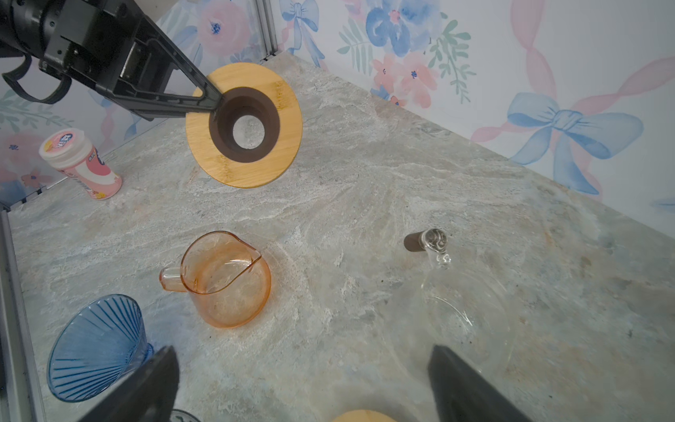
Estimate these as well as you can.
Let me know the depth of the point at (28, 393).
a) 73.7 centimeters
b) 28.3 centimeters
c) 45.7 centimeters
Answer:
b)
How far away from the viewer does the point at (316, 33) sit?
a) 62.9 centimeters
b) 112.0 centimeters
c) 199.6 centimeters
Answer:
a)
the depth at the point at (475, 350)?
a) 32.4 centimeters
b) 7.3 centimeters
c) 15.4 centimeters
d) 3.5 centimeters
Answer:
a)
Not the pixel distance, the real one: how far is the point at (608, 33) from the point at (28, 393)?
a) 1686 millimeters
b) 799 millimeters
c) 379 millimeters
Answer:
b)
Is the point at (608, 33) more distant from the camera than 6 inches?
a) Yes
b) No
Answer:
a)
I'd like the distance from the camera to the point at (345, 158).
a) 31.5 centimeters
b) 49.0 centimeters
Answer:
b)
